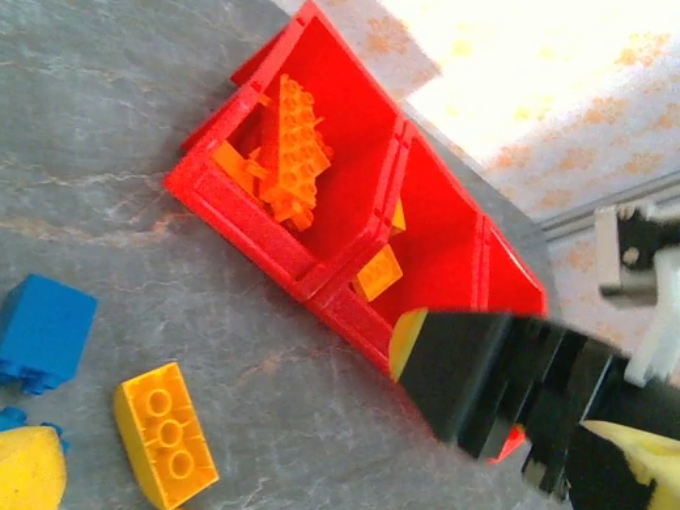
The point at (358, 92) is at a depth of 40.9 cm.
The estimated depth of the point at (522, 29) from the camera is 56.2 cm.
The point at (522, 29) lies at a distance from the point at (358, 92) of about 26.2 cm.
